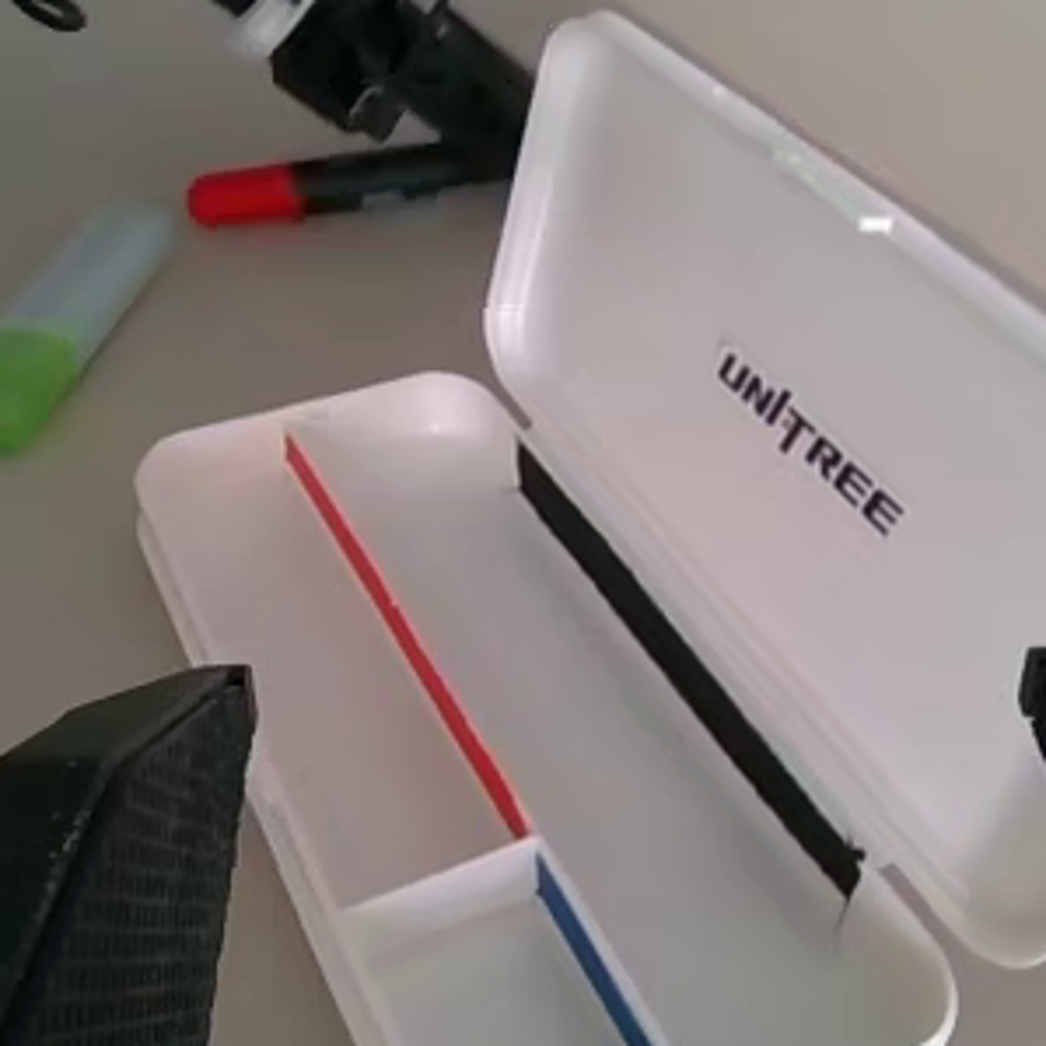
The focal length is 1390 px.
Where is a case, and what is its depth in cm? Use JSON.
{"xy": [641, 771], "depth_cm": 25.9}
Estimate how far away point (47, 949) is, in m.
0.064
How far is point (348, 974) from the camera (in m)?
0.212
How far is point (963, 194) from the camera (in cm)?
44.5
